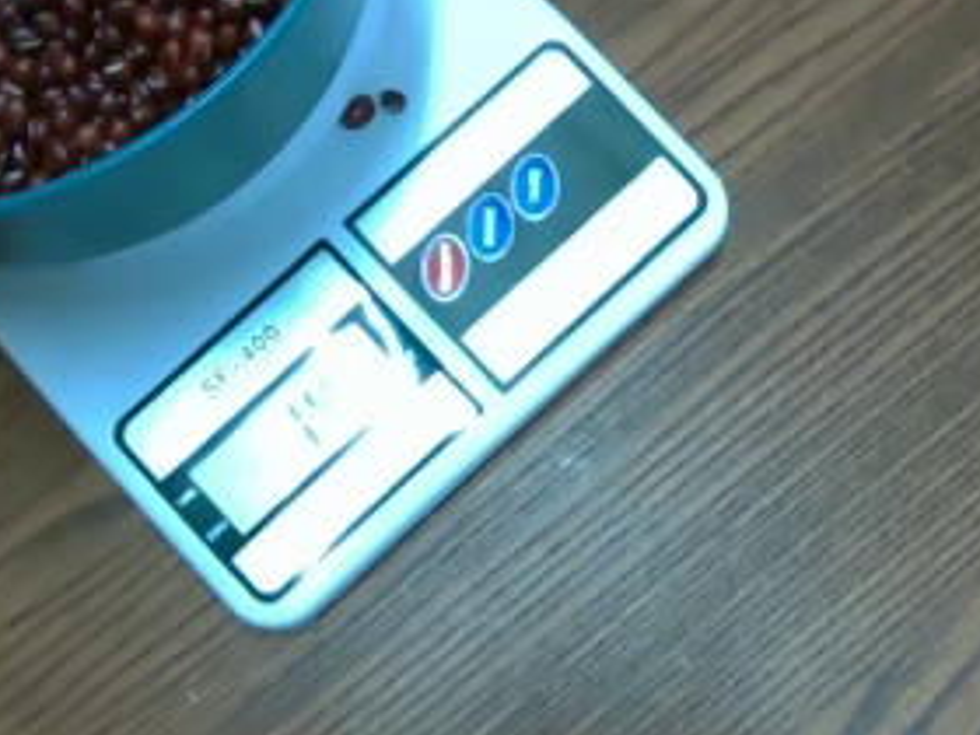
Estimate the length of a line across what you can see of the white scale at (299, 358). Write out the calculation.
Actual span ≈ 15.2 cm
Edge pixels: (102, 464), (583, 37)
Apparent span = √((583 - 102)² + (464 - 37)²) = 643 px
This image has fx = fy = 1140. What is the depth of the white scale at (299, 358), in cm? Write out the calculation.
Depth = focal length × actual span / apparent span = 1140 × 15.2 / 643 = 26.9 cm
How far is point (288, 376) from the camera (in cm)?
26.4
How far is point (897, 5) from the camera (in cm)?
28.7
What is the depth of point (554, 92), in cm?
26.9
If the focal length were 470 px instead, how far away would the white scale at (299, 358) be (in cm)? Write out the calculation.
Depth = focal length × actual span / apparent span = 470 × 15.2 / 643 = 11.1 cm
